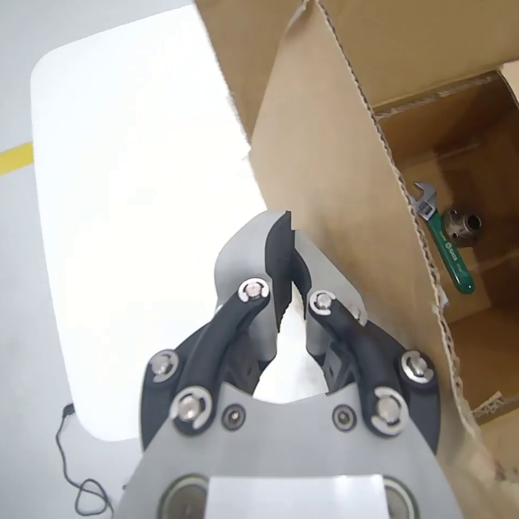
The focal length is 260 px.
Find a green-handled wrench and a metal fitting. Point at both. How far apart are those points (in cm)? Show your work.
Green-handled wrench: at (445, 248), depth ~ 32.6 cm
Metal fitting: at (461, 223), depth ~ 31.1 cm
Gap across the image ~ 3.3 cm
Depth gap = 32.6 - 31.1 = 1.5 cm
Straight-line distance = sqrt(gap across the image**2 + depth gap**2) = sqrt(3.3**2 + 1.5**2) = 3.6 cm
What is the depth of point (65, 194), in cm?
35.3
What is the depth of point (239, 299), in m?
0.086
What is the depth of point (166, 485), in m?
0.048
